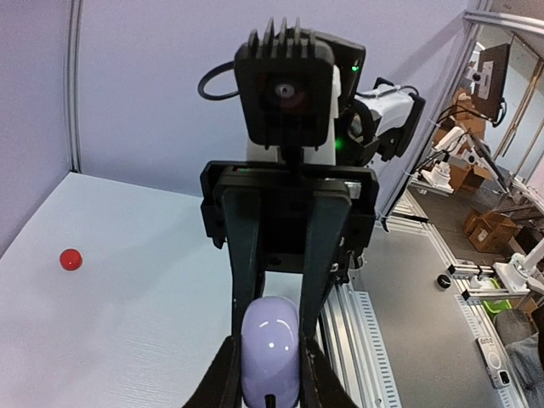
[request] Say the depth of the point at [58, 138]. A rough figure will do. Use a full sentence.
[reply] The z-distance from the camera to the point at [58, 138] is 65 cm.
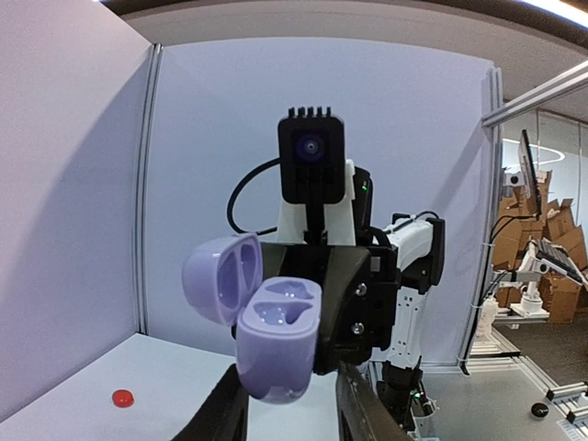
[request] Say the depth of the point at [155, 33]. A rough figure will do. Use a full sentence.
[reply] The z-distance from the camera to the point at [155, 33] is 233 cm.
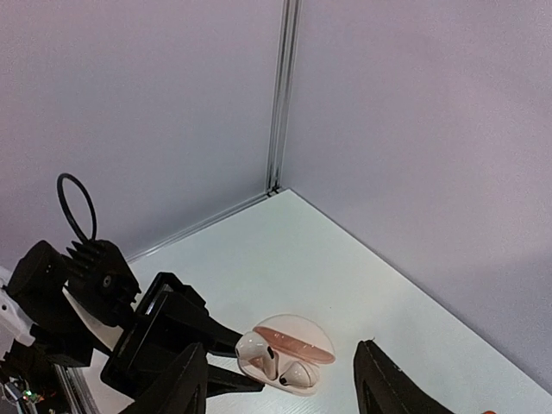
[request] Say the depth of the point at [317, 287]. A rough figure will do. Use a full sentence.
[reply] The z-distance from the camera to the point at [317, 287] is 62 cm.
